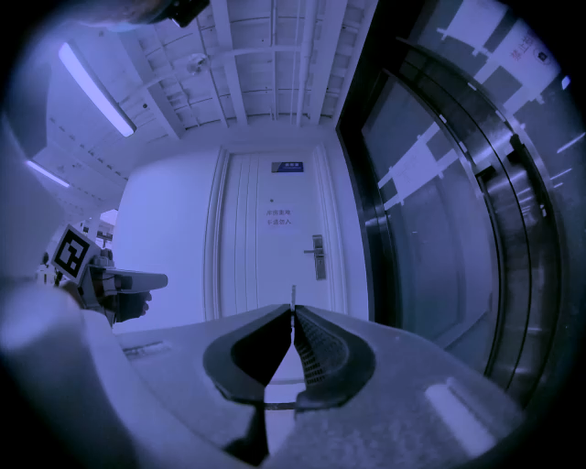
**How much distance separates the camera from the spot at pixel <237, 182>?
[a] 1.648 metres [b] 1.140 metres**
b

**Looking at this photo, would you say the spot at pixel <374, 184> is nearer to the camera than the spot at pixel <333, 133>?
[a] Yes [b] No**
a

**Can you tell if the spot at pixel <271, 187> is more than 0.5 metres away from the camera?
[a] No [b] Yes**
b

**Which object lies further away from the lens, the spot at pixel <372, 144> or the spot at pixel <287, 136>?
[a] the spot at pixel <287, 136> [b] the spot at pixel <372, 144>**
a

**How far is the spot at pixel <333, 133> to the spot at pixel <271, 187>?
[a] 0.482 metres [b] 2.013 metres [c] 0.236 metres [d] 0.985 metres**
d

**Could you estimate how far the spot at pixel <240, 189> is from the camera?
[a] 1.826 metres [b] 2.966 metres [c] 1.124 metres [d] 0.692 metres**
c

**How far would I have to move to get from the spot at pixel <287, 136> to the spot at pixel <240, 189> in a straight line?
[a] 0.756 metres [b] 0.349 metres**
a

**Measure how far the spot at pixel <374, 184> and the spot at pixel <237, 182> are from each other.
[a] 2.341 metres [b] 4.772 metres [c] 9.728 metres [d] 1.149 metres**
d

